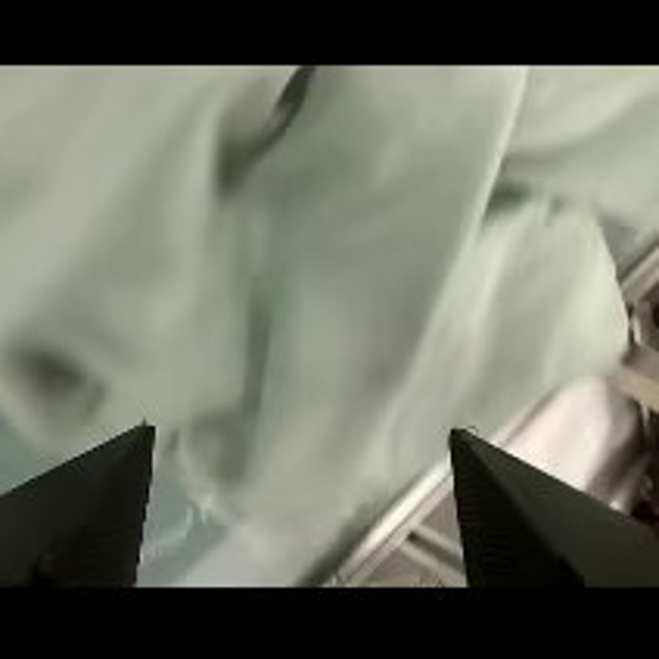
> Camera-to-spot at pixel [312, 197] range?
Approximately 0.300 meters
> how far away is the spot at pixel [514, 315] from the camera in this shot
Approximately 0.404 meters
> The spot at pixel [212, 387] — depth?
Approximately 0.283 meters
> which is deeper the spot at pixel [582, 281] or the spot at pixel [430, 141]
The spot at pixel [582, 281]
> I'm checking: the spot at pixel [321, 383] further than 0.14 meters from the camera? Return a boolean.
True
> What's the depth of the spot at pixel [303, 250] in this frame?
Approximately 0.301 meters
